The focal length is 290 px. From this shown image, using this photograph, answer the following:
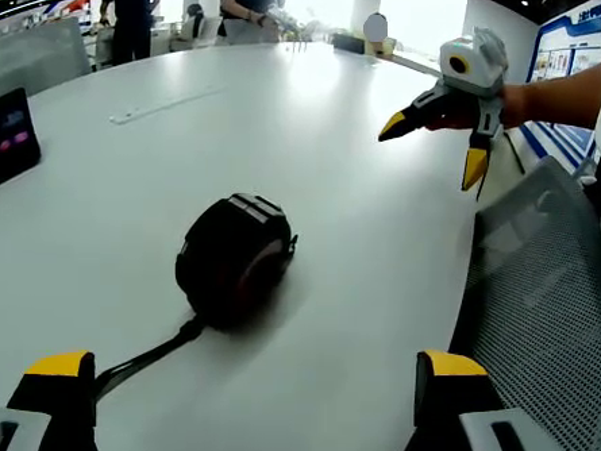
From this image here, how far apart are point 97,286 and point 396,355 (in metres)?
0.265

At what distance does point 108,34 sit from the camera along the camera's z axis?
1900mm

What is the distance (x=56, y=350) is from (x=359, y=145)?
514mm

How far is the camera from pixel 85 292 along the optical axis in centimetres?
19.4

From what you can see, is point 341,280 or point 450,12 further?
point 450,12

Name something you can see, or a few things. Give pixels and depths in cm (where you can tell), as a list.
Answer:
- tape measure (234, 258): 16.2 cm
- grey mesh chair (543, 288)

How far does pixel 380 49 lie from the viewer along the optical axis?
6.721 feet

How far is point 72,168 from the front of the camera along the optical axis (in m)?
0.316

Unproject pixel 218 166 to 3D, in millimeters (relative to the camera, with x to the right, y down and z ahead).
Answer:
(-109, -79, 366)

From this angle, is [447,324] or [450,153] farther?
[450,153]

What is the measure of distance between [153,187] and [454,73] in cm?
39.0

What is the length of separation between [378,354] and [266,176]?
25.3 centimetres

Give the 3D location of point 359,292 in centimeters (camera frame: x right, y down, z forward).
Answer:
(5.5, 6.1, 25.3)

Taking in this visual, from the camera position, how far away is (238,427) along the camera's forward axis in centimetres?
15.1

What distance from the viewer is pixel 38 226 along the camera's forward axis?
22.9 centimetres

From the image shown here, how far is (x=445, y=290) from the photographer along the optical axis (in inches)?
10.60

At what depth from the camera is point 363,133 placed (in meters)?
0.539

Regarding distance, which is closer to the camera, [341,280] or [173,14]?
[341,280]
